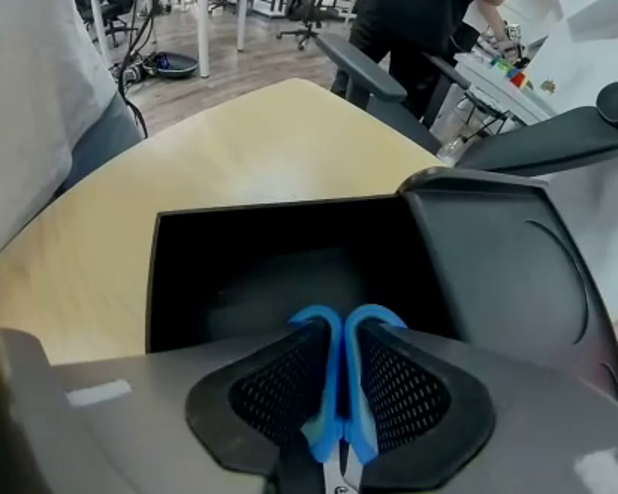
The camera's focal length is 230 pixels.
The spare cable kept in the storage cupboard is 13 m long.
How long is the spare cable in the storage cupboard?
13 m
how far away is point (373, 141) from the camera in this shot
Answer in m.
0.222 meters
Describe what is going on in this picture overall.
A gripper with blue-edged fingers is held over a light wooden table, where there is a black box. Parts of two people can be seen around the table. Behind it are office chairs, white table legs and a wood-look floor.
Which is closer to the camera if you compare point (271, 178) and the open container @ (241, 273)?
the open container @ (241, 273)
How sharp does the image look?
Somewhat soft and slightly blurry
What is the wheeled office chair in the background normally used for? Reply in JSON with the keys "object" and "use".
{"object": "office chair", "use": "sitting at a desk or table"}
